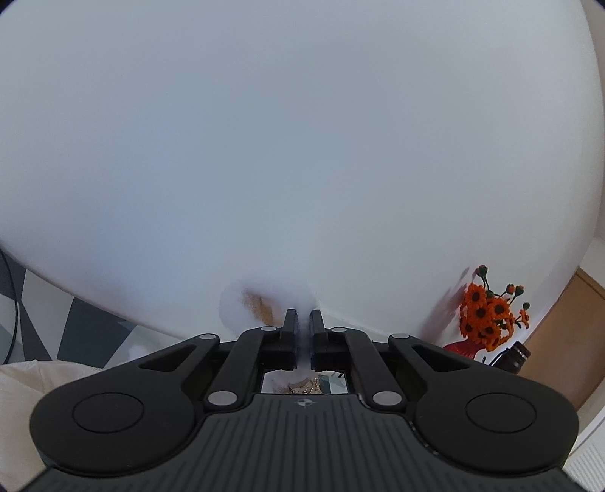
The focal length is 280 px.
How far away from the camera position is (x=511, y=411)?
45 millimetres

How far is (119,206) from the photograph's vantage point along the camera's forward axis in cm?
31.2

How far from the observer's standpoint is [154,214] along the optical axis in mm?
337

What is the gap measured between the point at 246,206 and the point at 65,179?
0.26 metres

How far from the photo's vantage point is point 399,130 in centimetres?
39.0

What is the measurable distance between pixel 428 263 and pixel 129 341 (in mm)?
592

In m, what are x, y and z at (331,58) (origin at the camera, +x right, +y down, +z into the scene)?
(0.035, -0.248, 0.302)

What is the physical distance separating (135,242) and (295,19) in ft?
1.19

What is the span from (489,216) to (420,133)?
342 mm

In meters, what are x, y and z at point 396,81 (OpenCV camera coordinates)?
(0.136, -0.247, 0.344)

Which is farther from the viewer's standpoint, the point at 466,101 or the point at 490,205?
the point at 490,205

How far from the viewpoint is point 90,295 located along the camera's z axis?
1.131 ft

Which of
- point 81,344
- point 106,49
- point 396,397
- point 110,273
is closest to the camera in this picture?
point 396,397

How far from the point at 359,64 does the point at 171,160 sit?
0.28 metres

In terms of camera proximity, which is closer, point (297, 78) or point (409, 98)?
point (297, 78)

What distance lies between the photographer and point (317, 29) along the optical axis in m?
0.28

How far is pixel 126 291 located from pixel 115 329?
63mm

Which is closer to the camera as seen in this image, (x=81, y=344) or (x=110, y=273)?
(x=81, y=344)

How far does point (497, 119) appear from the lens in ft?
1.44

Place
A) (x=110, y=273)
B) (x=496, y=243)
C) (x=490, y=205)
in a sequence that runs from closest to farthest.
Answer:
1. (x=110, y=273)
2. (x=490, y=205)
3. (x=496, y=243)

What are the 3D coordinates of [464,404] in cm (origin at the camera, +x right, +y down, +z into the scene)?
(3.9, 3.7, 5.2)

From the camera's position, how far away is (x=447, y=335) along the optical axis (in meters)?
0.82

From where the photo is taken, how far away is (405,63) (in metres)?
0.33
